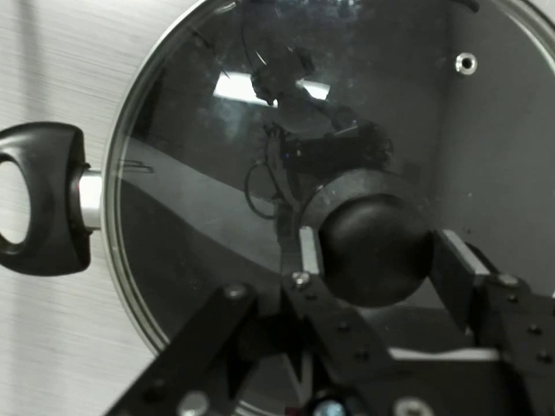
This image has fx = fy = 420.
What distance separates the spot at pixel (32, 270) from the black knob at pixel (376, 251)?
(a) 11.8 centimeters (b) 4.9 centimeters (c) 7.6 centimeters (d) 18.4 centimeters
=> d
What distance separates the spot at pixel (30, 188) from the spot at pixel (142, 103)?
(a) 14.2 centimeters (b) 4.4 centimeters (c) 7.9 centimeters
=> c
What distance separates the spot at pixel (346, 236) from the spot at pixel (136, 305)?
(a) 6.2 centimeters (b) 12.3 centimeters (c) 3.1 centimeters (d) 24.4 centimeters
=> b
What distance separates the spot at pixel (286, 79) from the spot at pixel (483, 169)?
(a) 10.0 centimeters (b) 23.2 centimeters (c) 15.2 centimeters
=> a
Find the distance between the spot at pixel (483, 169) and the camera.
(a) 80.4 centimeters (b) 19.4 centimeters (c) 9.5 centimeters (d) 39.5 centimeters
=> b
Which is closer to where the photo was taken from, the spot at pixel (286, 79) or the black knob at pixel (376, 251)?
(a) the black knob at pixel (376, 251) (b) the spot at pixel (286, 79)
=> a
